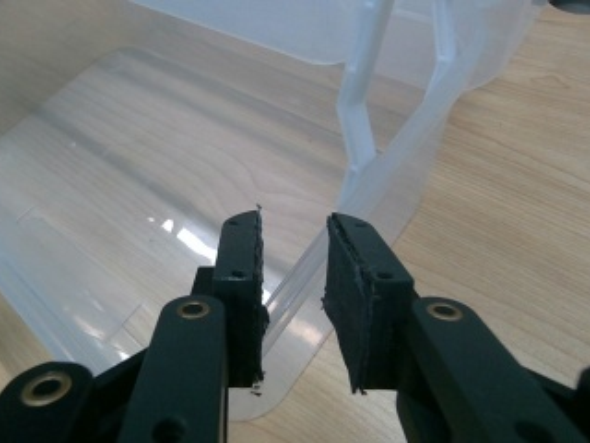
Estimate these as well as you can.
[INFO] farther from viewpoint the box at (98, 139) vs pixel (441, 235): The box at (98, 139)
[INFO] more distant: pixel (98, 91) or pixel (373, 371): Pixel (98, 91)
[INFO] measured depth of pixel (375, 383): 8.0 centimetres
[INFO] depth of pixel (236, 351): 7.8 centimetres
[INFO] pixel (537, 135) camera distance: 24.9 centimetres
